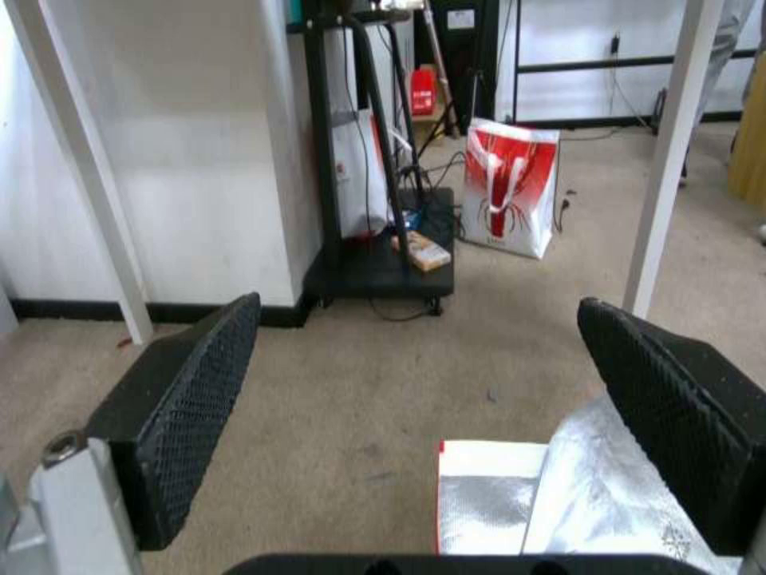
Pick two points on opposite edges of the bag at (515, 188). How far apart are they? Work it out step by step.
Actual span ≈ 28.5 cm
Edge pixels: (464, 185), (555, 192)
Span in pixels = √((555 - 464)² + (192 - 185)²) = 91 px
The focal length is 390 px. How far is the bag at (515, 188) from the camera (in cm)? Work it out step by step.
Depth = focal length · actual span / span in pixels = 390 · 28.5 / 91 = 122.1 cm
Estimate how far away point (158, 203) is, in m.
0.977
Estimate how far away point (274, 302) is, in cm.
103.5
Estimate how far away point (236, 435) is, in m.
0.778
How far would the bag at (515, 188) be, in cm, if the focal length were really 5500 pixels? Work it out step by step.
Depth = focal length · actual span / span in pixels = 5500 · 28.5 / 91 = 1722.5 cm
